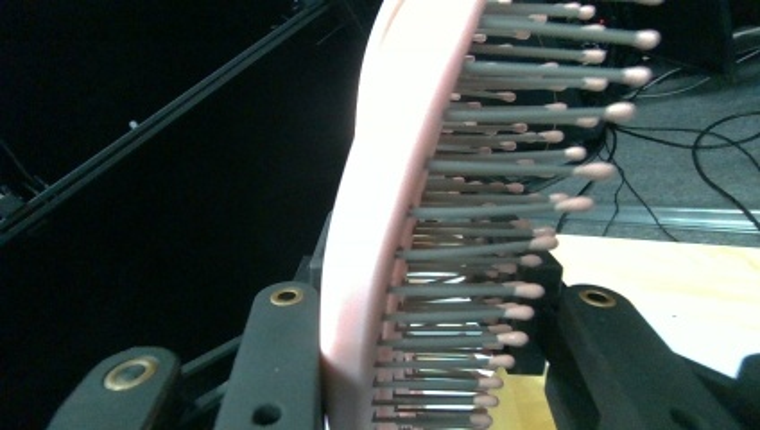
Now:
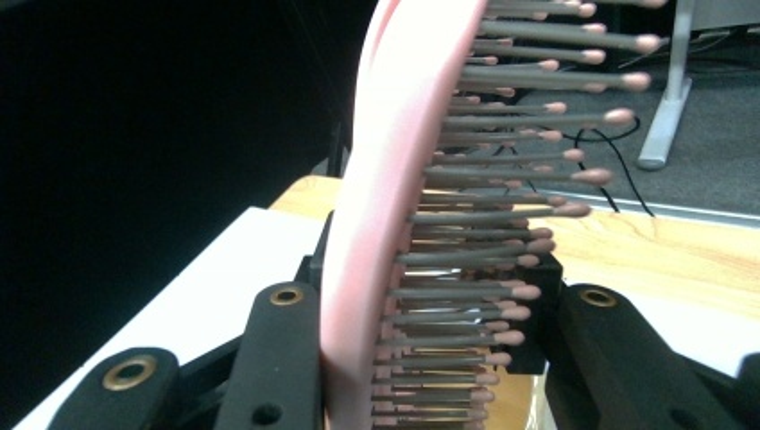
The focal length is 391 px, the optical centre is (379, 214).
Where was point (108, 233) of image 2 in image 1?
[249, 282]
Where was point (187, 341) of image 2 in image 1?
hidden
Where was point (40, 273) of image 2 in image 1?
[203, 317]
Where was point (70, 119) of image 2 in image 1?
[219, 191]
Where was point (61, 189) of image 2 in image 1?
[215, 248]
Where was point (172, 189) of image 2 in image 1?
[295, 239]
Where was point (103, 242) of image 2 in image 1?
[245, 290]
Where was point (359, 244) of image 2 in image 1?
moved
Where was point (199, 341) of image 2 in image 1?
hidden
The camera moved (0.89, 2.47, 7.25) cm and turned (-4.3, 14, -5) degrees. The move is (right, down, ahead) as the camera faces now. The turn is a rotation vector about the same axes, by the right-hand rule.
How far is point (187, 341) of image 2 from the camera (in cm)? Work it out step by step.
Match in image 1: hidden, so can't triangulate
Estimated depth ≈ 37.1 cm
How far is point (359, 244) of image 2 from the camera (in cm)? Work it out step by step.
Match in image 1: it moved, so can't triangulate
Estimated depth ≈ 5.7 cm
